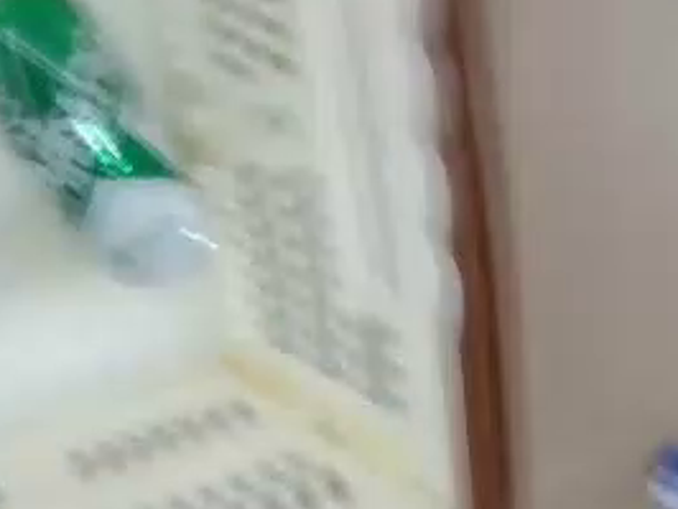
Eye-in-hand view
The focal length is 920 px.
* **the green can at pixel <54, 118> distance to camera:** 0.326 metres.
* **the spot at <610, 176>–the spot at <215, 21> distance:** 0.270 metres.
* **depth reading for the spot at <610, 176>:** 0.518 metres.
